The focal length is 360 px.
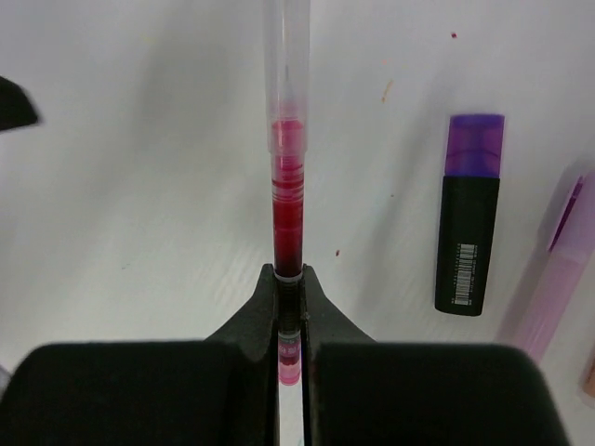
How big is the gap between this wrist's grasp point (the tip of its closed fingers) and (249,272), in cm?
8.5

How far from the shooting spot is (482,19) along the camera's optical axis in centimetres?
19.5

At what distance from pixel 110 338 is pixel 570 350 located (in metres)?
0.283

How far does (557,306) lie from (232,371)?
19.6cm

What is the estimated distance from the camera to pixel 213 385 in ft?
0.106

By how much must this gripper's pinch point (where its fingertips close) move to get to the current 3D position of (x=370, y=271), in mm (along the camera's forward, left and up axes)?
(63, -45, -7)

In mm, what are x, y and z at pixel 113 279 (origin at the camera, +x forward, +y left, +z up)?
(251, 126, -38)

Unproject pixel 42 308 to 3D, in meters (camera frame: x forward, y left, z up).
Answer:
(0.266, 0.187, -0.063)

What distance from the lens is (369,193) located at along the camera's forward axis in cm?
21.1

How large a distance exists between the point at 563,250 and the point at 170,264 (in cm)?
22.5

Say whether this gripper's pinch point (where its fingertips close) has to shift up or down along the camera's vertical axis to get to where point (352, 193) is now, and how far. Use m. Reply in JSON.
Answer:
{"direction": "up", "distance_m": 0.038}

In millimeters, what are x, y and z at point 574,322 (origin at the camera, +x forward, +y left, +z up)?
(189, -146, -52)

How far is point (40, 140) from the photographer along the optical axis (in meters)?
0.262

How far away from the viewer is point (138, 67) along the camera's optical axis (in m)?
0.243

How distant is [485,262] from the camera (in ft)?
0.615

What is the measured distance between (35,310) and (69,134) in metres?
0.133

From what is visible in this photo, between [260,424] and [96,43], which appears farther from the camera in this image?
[96,43]

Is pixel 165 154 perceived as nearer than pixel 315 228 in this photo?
No

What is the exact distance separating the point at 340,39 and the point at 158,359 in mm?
219

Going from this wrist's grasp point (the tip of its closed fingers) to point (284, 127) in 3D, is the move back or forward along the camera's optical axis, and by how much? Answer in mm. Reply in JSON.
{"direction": "back", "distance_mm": 46}

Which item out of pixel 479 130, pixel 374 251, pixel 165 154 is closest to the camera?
pixel 479 130

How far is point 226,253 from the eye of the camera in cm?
23.2

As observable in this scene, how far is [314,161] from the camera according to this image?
21.8 centimetres

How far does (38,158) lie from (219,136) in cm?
14.4

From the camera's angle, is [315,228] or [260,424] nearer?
[260,424]

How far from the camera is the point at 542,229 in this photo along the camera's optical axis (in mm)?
191

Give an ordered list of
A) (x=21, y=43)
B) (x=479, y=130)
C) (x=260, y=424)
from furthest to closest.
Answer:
(x=21, y=43), (x=479, y=130), (x=260, y=424)
